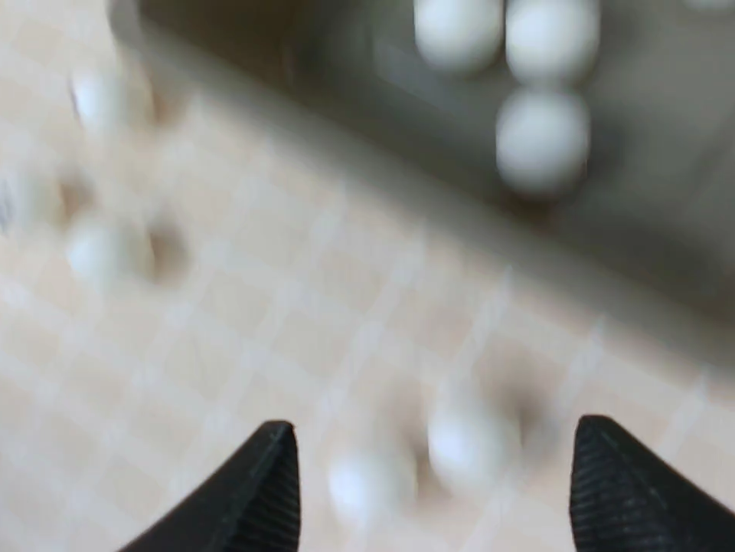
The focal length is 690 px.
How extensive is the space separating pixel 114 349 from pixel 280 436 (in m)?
0.296

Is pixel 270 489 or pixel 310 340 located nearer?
pixel 270 489

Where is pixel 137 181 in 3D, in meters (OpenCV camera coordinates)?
(-0.123, -0.050, 0.382)

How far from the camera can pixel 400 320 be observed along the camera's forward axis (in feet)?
1.081

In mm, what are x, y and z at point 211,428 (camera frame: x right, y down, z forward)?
(-79, 78, 357)

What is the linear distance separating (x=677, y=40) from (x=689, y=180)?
2.46 inches

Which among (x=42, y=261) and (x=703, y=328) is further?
(x=42, y=261)

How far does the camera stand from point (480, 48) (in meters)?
0.306

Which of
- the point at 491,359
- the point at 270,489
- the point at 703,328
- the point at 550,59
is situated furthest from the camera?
the point at 491,359

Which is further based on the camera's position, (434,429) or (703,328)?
(434,429)

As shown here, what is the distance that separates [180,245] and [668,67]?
251mm

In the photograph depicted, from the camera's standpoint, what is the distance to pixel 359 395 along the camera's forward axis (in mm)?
333

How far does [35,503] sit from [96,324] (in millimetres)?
103

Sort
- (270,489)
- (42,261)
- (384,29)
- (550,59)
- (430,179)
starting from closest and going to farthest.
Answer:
(270,489) → (430,179) → (550,59) → (384,29) → (42,261)

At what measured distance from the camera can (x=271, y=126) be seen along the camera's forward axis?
259mm

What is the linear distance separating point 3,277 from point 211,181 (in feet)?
0.449

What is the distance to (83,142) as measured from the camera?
395 mm

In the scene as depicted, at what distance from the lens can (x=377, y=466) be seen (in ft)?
1.057

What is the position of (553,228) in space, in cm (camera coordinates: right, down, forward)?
(8.3, -2.2, 30.8)

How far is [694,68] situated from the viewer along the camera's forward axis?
296mm

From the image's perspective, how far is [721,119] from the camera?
0.291 meters

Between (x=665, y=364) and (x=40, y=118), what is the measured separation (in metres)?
0.355

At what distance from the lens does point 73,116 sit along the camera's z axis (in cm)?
39.8
